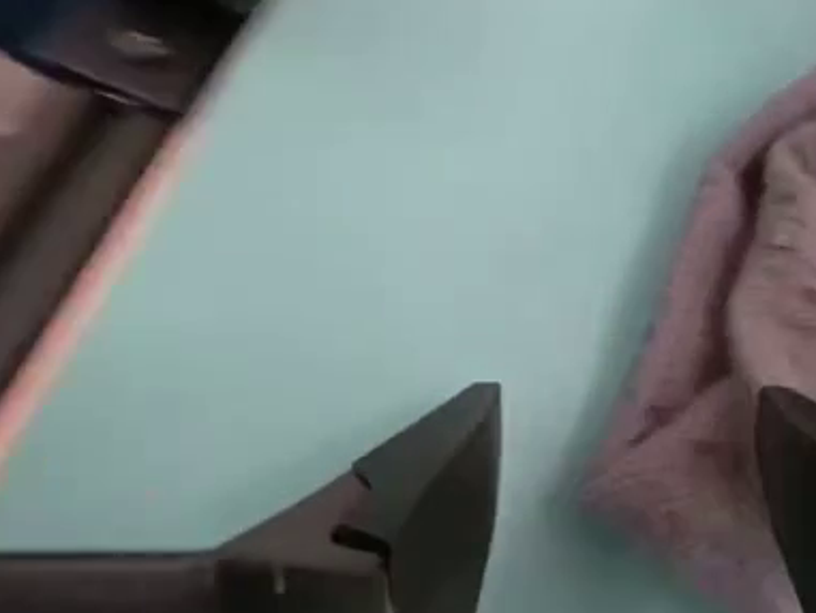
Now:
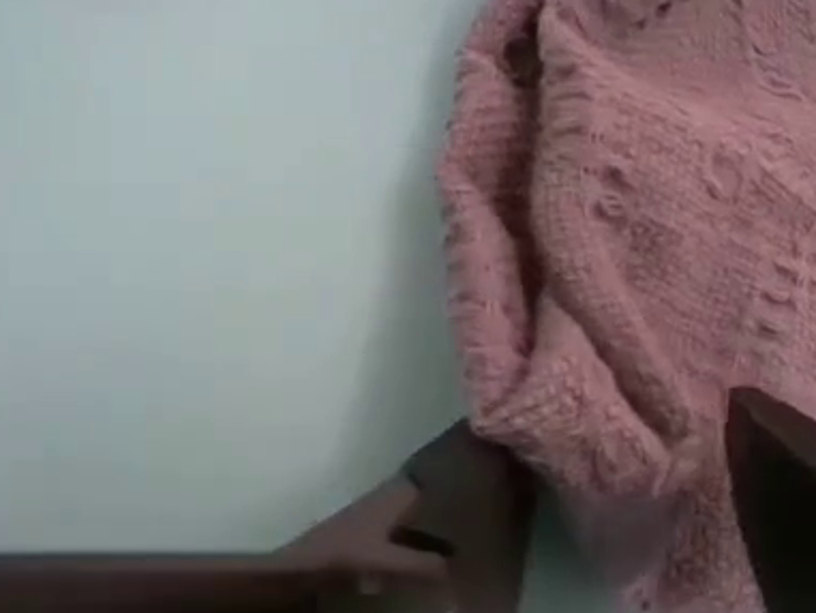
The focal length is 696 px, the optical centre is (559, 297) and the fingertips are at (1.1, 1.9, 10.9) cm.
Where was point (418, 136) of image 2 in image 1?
[654, 229]
